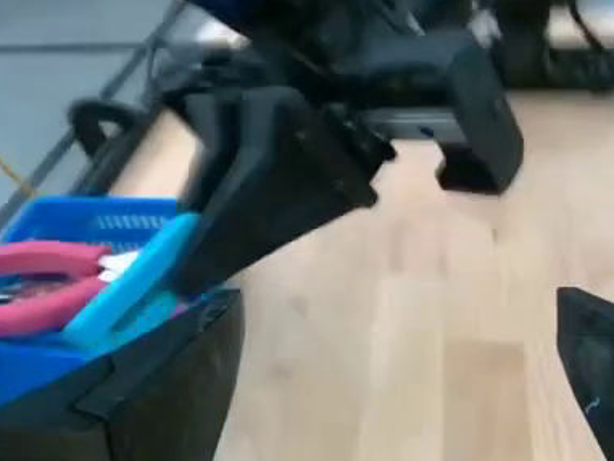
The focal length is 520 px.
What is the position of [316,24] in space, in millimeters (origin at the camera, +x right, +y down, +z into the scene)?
(4, -70, 174)

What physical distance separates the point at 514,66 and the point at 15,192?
6.147 feet

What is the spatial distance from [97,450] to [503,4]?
48.4 cm

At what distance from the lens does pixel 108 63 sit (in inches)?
97.78

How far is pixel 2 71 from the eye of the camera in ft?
8.503

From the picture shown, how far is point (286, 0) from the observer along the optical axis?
0.561 feet

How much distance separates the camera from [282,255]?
39.0 centimetres

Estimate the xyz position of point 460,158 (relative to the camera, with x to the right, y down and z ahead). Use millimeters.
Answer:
(50, -23, 165)

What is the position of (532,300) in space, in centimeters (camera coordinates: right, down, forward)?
(14.6, 4.5, 32.7)

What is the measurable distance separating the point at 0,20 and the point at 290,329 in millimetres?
3441

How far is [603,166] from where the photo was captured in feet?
1.300

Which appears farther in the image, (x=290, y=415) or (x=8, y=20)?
(x=8, y=20)

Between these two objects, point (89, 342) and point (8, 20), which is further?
point (8, 20)

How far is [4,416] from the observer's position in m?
0.062

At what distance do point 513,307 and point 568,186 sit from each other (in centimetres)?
12.6

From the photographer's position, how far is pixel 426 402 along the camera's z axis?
0.295 metres

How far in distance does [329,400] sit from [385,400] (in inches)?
1.29

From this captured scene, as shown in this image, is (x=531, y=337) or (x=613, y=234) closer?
(x=531, y=337)

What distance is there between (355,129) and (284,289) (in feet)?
0.686

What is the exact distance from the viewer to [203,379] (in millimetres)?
88

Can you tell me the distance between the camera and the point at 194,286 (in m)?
0.183

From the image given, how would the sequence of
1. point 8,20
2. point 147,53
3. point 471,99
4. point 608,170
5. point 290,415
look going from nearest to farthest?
point 471,99
point 290,415
point 608,170
point 147,53
point 8,20

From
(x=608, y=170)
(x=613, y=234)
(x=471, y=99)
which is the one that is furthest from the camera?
(x=608, y=170)
